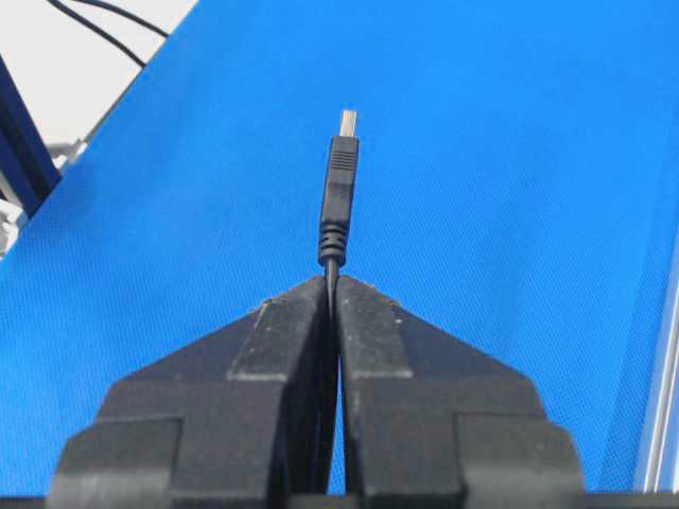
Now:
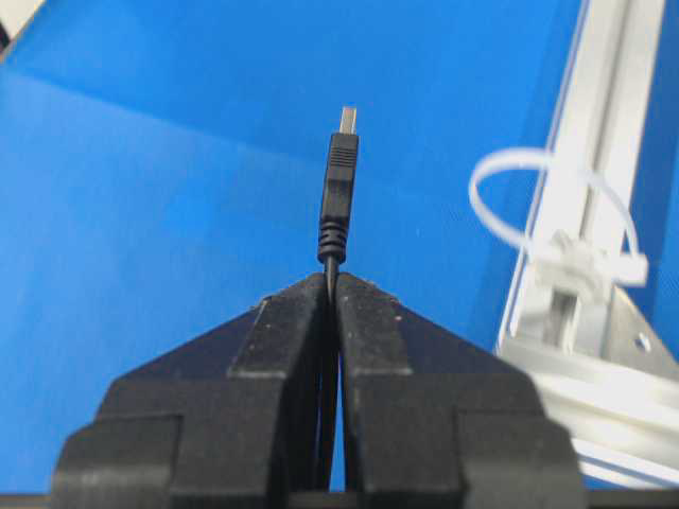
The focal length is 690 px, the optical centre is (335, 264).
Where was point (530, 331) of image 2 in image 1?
out of view
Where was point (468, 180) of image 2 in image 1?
out of view
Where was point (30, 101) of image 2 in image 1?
out of view
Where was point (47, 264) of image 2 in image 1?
out of view
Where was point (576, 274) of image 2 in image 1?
out of view
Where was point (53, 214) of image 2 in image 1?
out of view
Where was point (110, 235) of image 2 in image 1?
out of view
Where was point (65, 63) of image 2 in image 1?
out of view
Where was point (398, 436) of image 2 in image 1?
on the gripper
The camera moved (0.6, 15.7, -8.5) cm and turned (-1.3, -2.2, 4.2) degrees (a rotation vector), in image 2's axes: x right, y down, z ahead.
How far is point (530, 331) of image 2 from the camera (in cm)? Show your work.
In image 1: out of view, so can't triangulate
Depth by eye ≈ 21.3 cm
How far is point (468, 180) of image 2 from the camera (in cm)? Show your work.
In image 1: out of view, so can't triangulate
Depth by eye ≈ 27.1 cm
